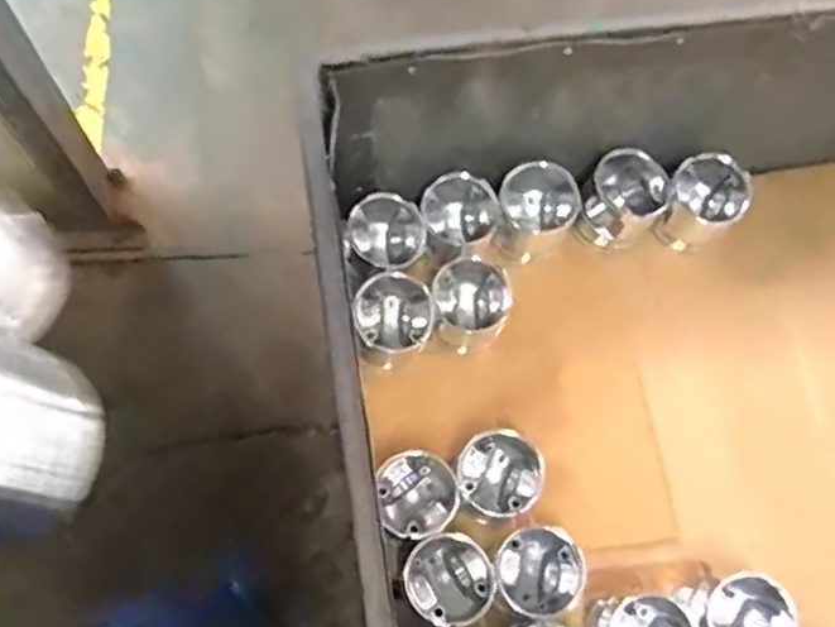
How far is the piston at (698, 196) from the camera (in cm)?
89.6
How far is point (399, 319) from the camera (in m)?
0.818
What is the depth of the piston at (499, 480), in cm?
81.4
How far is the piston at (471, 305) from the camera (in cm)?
86.8
